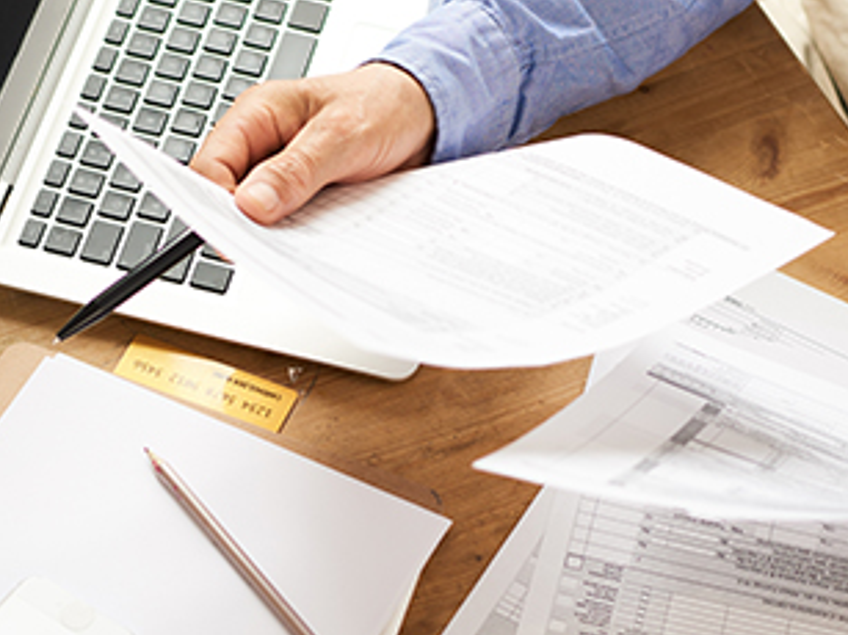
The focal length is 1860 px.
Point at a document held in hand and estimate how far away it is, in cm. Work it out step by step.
Position in the image: (501, 249)
Edges: (92, 128), (816, 244)
Apparent size = √((816 - 92)² + (244 - 128)²) = 733 px
True size ≈ 33.0 cm
Depth = focal length · true size / apparent size = 1860 · 33.0 / 733 = 83.7 cm
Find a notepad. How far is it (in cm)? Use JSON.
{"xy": [139, 578], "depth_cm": 88.7}
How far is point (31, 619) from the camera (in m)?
0.870
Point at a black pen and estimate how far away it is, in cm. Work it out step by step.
Position in the image: (131, 285)
Edges: (59, 338), (197, 236)
Apparent size = √((197 - 59)² + (338 - 236)²) = 172 px
True size ≈ 8.4 cm
Depth = focal length · true size / apparent size = 1860 · 8.4 / 172 = 90.8 cm
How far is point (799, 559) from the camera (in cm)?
89.7
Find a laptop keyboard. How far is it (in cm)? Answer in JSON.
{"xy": [191, 53], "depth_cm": 105.3}
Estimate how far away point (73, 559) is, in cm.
89.2
